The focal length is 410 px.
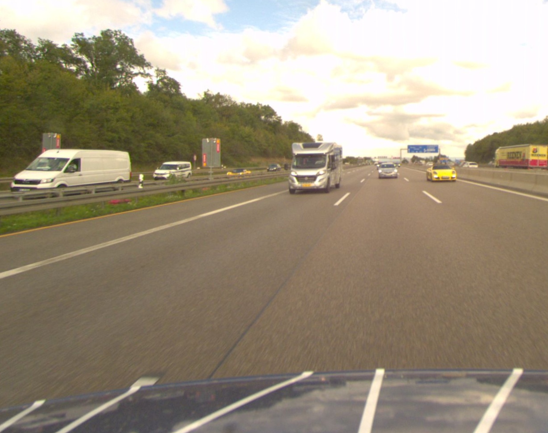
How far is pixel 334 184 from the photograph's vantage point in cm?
2228

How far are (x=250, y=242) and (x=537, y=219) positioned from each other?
24.0ft

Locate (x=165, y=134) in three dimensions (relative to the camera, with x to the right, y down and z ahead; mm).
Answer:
(-12916, -10871, 57062)

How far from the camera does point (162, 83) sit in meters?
75.6

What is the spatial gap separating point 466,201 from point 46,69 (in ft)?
153

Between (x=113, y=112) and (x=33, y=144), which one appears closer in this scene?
(x=33, y=144)

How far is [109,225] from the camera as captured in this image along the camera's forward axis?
13736 millimetres

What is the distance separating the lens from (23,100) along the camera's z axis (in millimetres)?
38685

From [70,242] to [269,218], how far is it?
4.86 meters

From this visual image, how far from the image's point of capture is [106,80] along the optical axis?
58278 millimetres

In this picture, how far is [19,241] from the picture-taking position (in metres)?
12.0

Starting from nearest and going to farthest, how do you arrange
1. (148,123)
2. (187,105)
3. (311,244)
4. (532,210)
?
(311,244), (532,210), (148,123), (187,105)

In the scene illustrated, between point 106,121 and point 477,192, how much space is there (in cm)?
3911

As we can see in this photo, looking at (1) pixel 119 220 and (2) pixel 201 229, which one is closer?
(2) pixel 201 229

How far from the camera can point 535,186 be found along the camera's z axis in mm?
15671

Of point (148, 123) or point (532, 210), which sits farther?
point (148, 123)

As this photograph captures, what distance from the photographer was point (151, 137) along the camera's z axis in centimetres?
5328

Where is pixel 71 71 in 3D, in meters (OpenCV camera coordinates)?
(-21.71, -16.68, 52.02)

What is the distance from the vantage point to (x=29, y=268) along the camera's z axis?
845 cm

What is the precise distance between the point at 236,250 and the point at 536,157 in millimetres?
49772

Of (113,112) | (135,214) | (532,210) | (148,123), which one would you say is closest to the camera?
(532,210)

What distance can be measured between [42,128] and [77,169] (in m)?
17.6

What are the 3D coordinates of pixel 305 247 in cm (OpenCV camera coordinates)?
(72, 60, 837)
